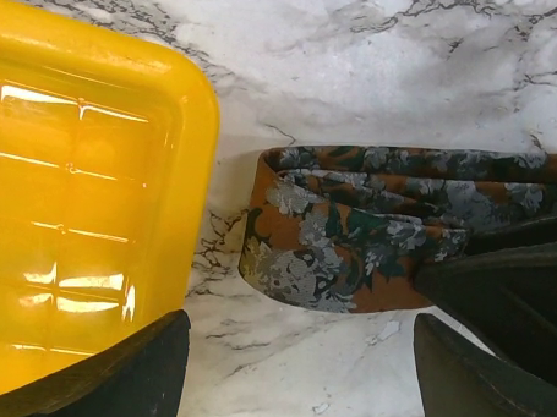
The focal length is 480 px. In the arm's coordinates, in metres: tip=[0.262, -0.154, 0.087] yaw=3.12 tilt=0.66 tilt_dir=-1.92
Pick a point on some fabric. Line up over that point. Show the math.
Fabric: at (347, 219)
Spot straight below the gripper: (282, 292)
Gap right in the picture ≈ 0.021 m
Gap up in the picture ≈ 0.027 m
Picture right, in the arm's axes = (cos(yaw), sin(yaw)) = (cos(3.12), sin(3.12)) = (-1.000, 0.022)
Picture up, in the arm's axes = (-sin(yaw), cos(yaw)) = (-0.022, -1.000)
Move = gap right × picture right + gap up × picture up = 0.021 × (-1.000, 0.022) + 0.027 × (-0.022, -1.000) = (-0.022, -0.027) m
Target = tip + move = (0.262, -0.154) + (-0.022, -0.027) = (0.240, -0.181) m
Length of the move = √((-0.022)² + (-0.027)²) = 0.035 m
Lined up before moving (within 0.02 m)? 0.035 ≥ 0.02, so no
